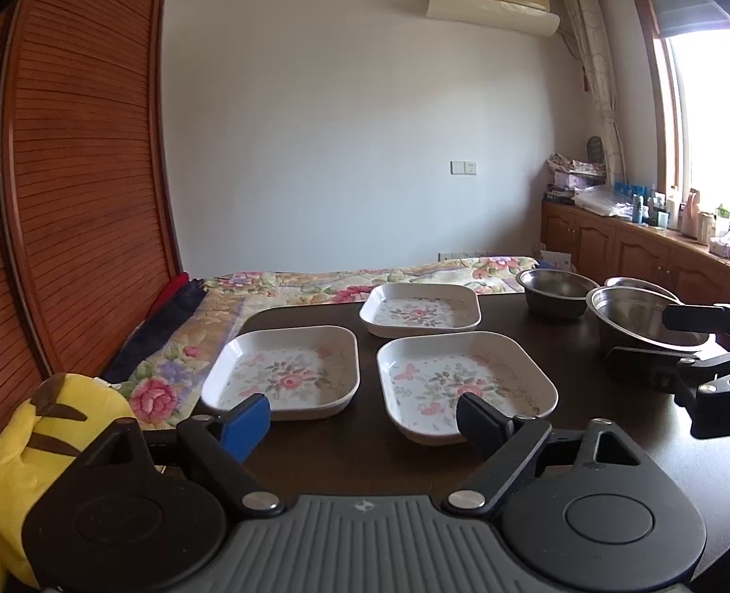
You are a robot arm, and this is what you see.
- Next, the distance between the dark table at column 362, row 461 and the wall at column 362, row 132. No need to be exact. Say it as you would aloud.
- two hundred eight centimetres
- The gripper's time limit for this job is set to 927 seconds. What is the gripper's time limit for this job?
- 927 seconds
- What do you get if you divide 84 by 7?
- Dividing 84 by 7 gives 12.
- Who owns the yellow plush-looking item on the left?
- The photo can't tell me that.
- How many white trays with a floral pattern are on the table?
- Three
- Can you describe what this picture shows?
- A black robot gripper setup faces a dark table holding floral dishes and metal bowls, in a room with a flowery bedspread, wooden cabinets and a bright window.
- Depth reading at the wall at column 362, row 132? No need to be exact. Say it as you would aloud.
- one hundred ninety-eight centimetres
